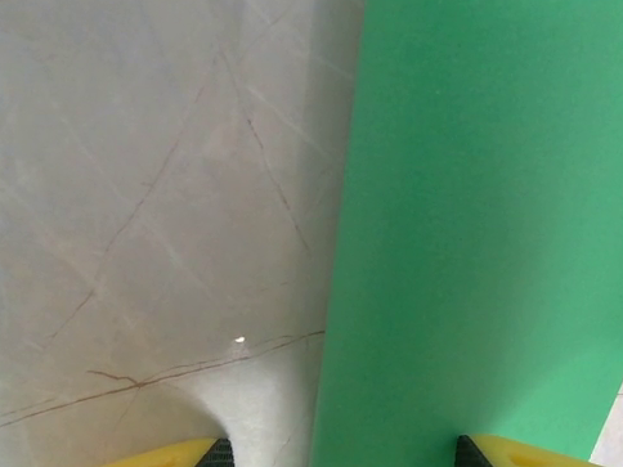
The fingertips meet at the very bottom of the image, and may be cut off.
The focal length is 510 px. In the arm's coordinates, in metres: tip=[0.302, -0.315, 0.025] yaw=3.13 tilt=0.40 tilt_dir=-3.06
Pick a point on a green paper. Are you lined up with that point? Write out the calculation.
Green paper: pixel (547, 104)
Spot straight below the gripper: (335, 453)
Error right in the picture ≈ 0.035 m
Error up in the picture ≈ 0.061 m
Picture right, in the arm's axes = (cos(yaw), sin(yaw)) = (cos(3.13), sin(3.13)) = (-1.000, 0.012)
Picture up, in the arm's axes = (-sin(yaw), cos(yaw)) = (-0.012, -1.000)
Move = error right * picture right + error up * picture up = 0.035 * (-1.000, 0.012) + 0.061 * (-0.012, -1.000) = (-0.036, -0.061) m
New position = tip + move = (0.302, -0.315) + (-0.036, -0.061) = (0.266, -0.376) m
Length of the move = sqrt((-0.036)^2 + (-0.061)^2) = 0.071 m
Lined up (within 0.02 m)? 0.071 >= 0.02, so no
